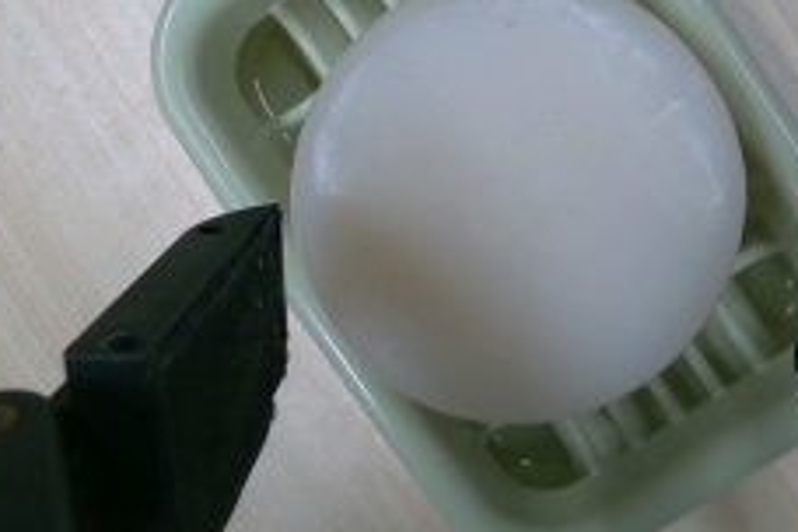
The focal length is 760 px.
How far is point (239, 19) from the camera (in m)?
0.13
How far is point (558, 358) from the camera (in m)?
0.10
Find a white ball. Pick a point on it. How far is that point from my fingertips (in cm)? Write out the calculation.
Where the fingertips would meet: pixel (527, 254), depth ≈ 11.2 cm
White ball: pixel (516, 201), depth ≈ 10.1 cm
Ahead = object depth - fingertip depth = 10.1 - 11.2 = -1.1 cm
Right of the fingertips ≈ -0.2 cm
Down from the fingertips ≈ -0.8 cm
Straight-line distance = √(ahead² + right² + down²) = √((-1.1)² + (-0.2)² + (-0.8)²) = 1.4 cm
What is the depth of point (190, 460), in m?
0.07
